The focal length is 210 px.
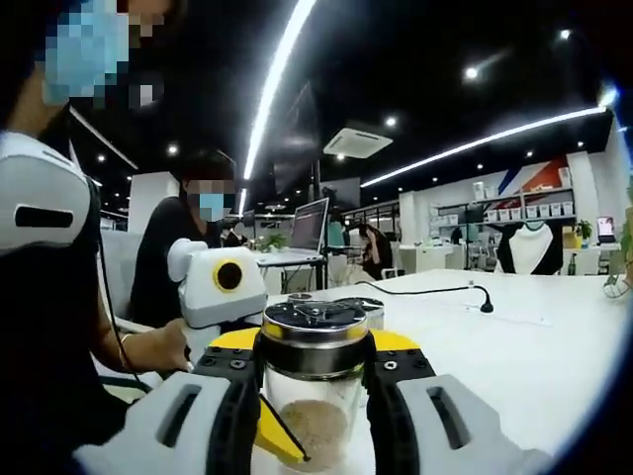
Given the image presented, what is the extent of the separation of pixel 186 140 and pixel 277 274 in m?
3.00

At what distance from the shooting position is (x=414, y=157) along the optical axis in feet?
13.33

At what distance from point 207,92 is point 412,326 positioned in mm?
3052

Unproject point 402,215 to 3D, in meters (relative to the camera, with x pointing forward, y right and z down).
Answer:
(5.509, 2.486, -0.623)

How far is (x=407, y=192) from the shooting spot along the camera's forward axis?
5565mm

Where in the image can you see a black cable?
[435,290]

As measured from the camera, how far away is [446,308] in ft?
1.44

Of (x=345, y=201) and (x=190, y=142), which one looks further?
(x=190, y=142)

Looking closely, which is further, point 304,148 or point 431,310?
point 304,148

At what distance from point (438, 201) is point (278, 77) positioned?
5.16 metres

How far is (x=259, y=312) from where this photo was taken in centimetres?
17.9

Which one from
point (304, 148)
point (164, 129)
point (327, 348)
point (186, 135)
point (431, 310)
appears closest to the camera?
point (327, 348)

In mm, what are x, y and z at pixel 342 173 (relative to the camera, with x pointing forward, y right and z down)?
(4937, 707, -1563)

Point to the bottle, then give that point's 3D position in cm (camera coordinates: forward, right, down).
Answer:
(313,381), at (8.0, 0.0, 6.7)

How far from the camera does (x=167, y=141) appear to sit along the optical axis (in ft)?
9.27

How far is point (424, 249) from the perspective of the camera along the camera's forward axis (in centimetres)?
320.1

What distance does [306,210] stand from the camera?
1021mm

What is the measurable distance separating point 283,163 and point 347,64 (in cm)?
172.2

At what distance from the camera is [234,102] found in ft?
7.54
